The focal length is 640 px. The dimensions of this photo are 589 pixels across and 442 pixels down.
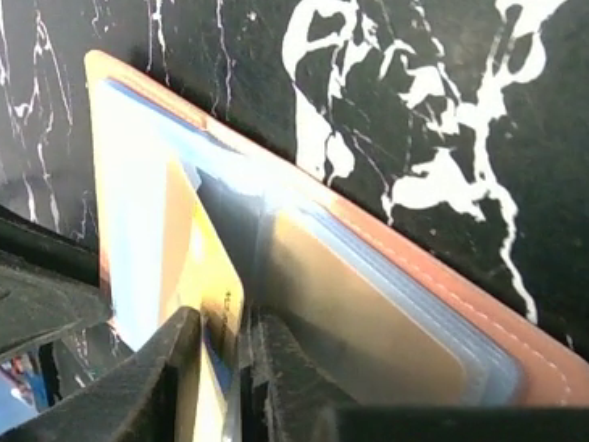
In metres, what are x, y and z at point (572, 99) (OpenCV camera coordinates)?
(0.037, -0.016, 0.088)

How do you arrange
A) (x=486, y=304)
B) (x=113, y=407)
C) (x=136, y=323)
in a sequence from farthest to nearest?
(x=136, y=323)
(x=486, y=304)
(x=113, y=407)

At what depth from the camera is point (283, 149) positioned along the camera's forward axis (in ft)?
0.46

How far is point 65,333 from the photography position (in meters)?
0.22

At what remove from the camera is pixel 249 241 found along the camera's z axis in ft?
0.47

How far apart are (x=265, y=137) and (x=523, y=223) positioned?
0.209 ft

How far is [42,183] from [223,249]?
17.6cm

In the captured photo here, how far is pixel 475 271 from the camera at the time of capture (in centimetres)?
10.9

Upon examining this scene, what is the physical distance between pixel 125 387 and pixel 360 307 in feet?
0.17

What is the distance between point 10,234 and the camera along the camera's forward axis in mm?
223

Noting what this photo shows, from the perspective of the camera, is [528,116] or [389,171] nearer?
[528,116]

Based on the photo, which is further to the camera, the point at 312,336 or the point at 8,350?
the point at 8,350

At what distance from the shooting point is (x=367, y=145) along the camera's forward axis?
12.0 cm

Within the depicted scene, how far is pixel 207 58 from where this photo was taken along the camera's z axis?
0.15 metres

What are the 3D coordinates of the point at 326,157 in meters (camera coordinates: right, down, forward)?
(0.006, -0.013, 0.130)

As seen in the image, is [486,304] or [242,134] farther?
[242,134]

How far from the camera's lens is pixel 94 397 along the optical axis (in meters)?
0.09

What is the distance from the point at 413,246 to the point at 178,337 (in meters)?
0.05

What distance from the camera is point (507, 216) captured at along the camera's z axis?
0.10 metres

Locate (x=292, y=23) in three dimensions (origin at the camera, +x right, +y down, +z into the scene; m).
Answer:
(0.000, -0.039, 0.126)

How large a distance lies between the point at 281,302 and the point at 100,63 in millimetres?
91

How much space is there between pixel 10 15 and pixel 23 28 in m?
0.01

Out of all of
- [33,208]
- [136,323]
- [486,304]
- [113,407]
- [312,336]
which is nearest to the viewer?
[113,407]
